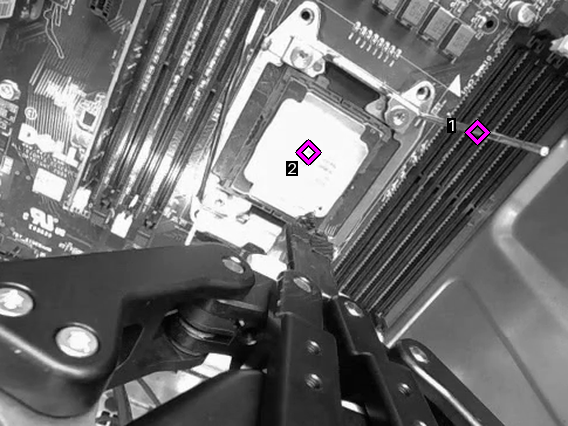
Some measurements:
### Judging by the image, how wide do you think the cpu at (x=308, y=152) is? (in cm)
4.2

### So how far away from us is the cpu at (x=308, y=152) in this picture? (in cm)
19.3

